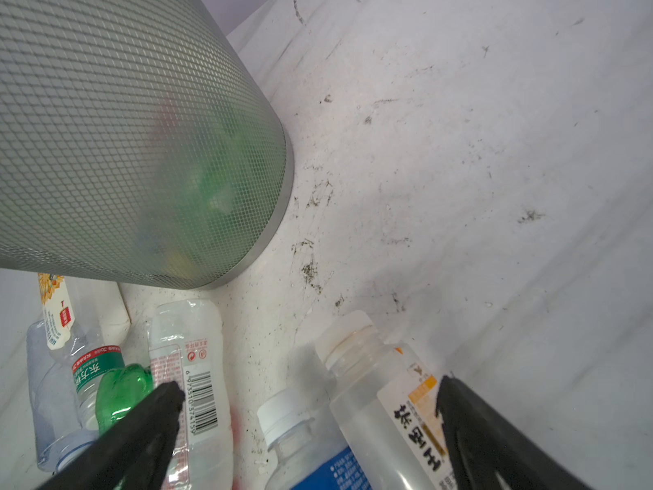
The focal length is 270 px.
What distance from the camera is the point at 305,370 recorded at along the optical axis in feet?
0.70

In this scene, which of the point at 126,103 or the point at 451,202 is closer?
the point at 126,103

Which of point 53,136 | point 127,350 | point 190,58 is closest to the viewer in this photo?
point 53,136

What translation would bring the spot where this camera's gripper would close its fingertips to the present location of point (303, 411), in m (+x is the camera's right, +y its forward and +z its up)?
(-0.008, 0.076, -0.048)

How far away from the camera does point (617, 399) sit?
149 millimetres

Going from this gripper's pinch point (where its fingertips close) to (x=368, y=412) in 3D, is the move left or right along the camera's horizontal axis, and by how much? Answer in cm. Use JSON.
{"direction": "right", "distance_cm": 2.7}

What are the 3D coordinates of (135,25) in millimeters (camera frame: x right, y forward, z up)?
(-91, 121, 97)

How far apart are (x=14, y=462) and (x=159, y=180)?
44.8 cm

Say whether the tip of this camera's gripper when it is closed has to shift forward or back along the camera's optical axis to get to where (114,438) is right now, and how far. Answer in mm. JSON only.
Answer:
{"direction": "back", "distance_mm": 29}

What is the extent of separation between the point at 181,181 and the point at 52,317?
0.23 metres

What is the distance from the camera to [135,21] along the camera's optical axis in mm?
121

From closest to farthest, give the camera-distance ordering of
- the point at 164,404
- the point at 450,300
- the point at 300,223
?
the point at 164,404
the point at 450,300
the point at 300,223

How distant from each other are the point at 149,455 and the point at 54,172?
12.1cm

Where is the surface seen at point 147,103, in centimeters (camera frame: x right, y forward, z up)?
(-9.4, 13.6, 6.9)

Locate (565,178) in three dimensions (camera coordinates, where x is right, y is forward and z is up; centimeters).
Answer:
(14.9, 18.4, 3.9)

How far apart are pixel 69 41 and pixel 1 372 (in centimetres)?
57.1

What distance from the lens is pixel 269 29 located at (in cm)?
35.6

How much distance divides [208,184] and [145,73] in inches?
2.80

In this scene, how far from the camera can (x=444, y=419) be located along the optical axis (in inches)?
3.80

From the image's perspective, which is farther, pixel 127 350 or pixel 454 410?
pixel 127 350

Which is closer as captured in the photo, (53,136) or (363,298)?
(53,136)

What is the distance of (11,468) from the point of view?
0.32 m

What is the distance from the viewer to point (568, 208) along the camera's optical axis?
179 mm

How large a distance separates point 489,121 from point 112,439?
26.2 cm

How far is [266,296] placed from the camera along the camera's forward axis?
246 millimetres

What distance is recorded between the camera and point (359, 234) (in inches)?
8.92

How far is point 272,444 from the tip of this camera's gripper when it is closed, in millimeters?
95
